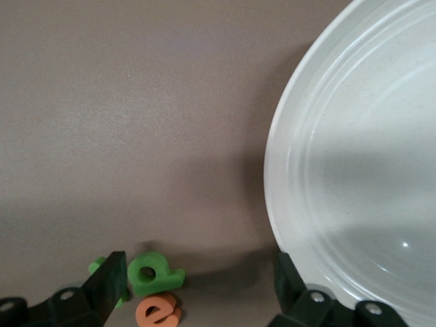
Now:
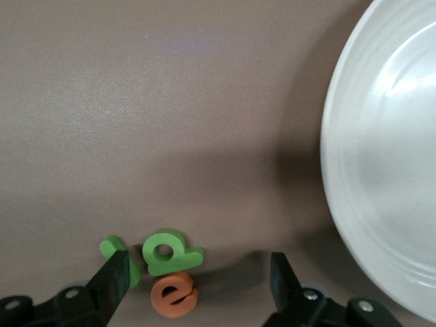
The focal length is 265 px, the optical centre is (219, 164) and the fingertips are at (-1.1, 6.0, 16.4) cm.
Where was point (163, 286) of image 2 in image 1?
[146, 306]
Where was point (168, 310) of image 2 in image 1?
out of view
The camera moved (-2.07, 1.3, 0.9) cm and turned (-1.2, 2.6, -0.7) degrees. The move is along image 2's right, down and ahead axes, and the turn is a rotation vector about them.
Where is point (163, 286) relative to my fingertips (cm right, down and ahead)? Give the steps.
Match in image 1: (146, 306)
Lens distortion: small
Corrected for the turn = (146, 306) rotated by (1.2, -2.6, 0.7) degrees = (132, 300)
Shift in x = 132 − 163 = -31 px
Pixels from centre = 132 − 219 = -87 px
Depth = (focal length × move right − pixels from centre × move ahead) ÷ shift = (265 × (-2.07) − (-87) × 0.9) ÷ (-31) = (-548.55 − (-78.3)) ÷ (-31) = -470.25 ÷ (-31) = 15.2 cm
Right of the camera = (x − centre x) × depth ÷ focal length = (163 − 219) × 15.2 ÷ 265 = -3.2 cm
Down from the camera = (y − centre y) × depth ÷ focal length = (286 − 164) × 15.2 ÷ 265 = 7.0 cm
From the fingertips = (right, down, depth) − fingertips = (-3.2, 7.0, 15.2) − (-1.1, 6.0, 16.4) = (-2.1, 1.0, -1.2) cm
Between the fingers? maybe
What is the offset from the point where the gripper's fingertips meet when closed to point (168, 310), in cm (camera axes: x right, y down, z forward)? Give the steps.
Match in image 1: out of view, so can't triangulate
Estimated depth ≈ 15.4 cm
Right of the camera = (x − centre x) × depth ÷ focal length = (168 − 219) × 15.4 ÷ 265 = -3.0 cm
Down from the camera = (y − centre y) × depth ÷ focal length = (310 − 164) × 15.4 ÷ 265 = 8.5 cm
From the fingertips = (right, down, depth) − fingertips = (-3.0, 8.5, 15.4) − (-1.1, 6.0, 16.4) = (-1.9, 2.5, -1.0) cm
Between the fingers? no
